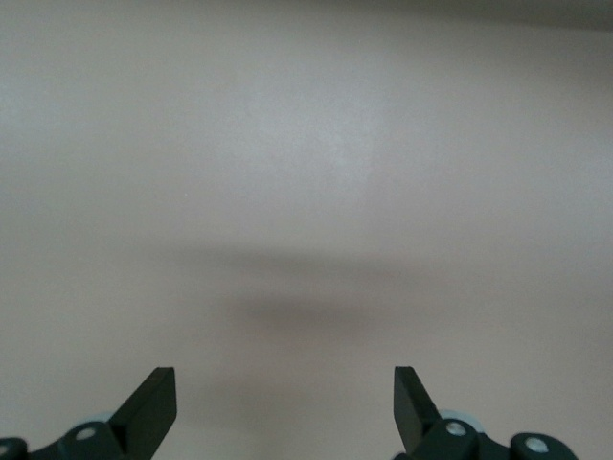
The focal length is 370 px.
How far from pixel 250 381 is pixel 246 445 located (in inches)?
4.40

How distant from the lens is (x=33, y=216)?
0.570m

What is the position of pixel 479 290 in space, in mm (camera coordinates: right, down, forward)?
(265, 88, 576)

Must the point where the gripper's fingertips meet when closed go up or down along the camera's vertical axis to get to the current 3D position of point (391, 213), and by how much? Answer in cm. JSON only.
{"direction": "up", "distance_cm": 9.4}

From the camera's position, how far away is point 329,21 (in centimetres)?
52.6

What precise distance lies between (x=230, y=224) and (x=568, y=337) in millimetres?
562

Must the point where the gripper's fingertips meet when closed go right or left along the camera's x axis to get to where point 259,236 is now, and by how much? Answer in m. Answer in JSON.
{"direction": "left", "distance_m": 0.067}

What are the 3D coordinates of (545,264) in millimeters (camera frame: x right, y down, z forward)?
(365, 46, 570)

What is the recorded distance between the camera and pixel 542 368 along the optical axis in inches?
23.24

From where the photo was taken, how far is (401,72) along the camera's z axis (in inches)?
21.02

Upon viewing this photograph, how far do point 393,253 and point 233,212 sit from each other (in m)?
0.254

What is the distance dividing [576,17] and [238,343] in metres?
0.697

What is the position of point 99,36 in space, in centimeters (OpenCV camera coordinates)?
(-30.7, -28.8, 53.7)

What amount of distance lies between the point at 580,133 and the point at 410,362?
433 mm

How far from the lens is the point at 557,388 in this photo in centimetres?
59.3

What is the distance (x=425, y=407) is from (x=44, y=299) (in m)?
0.658

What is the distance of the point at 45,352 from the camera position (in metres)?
0.597

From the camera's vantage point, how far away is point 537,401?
0.595 meters

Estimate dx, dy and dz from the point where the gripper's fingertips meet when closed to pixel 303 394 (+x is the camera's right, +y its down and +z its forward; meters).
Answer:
(0.000, 0.200, 0.441)

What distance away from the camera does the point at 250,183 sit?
0.563 meters

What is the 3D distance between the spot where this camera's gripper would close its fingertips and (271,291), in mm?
423

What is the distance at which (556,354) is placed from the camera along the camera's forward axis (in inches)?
23.13
